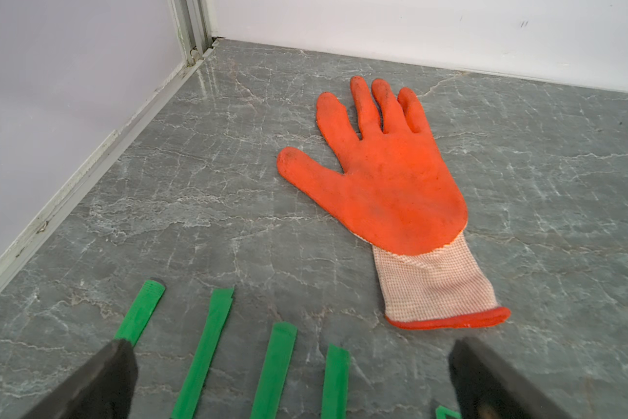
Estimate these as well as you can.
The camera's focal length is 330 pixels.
Question: From the tips of the fingers, how far forward along the approach axis is the red glove, in cm? Roughly is fine.
Answer: roughly 15 centimeters

Question: Is the red glove to the gripper's left or to its right?
Answer: right

